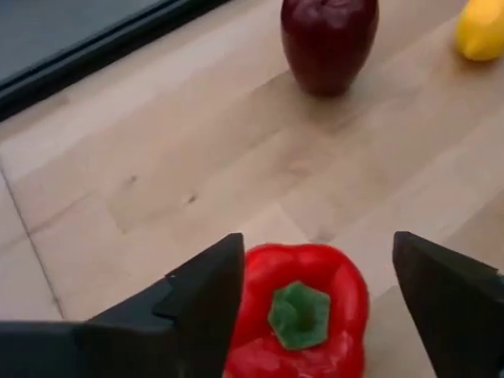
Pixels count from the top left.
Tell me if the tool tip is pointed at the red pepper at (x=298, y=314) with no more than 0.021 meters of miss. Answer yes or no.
no

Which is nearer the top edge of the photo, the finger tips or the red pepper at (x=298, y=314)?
the finger tips

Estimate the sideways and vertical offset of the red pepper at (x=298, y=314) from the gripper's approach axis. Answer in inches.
0.2 left, then 1.7 down

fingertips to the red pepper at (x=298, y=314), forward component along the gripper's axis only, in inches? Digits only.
0.9

